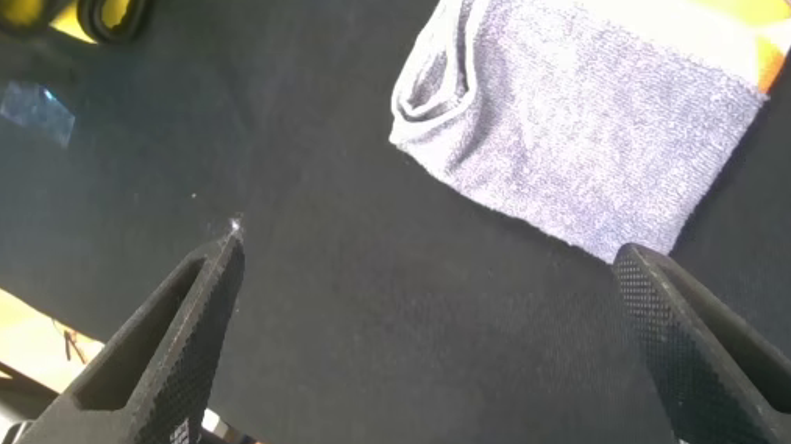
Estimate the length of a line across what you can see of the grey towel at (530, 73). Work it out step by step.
Real size: about 15.7 cm
Edge pixels: (429, 23), (720, 167)
Size in the image = sqrt((720 - 429)^2 + (167 - 23)^2) = 325 px
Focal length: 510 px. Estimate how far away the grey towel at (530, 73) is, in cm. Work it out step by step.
Depth = focal length * real size / size in the image = 510 * 15.7 / 325 = 24.6 cm
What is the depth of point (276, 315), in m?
0.352
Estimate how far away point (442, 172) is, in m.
0.255
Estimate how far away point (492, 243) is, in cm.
31.2
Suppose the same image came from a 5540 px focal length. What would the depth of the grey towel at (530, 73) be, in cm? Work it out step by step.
Depth = focal length * real size / size in the image = 5540 * 15.7 / 325 = 267.6 cm
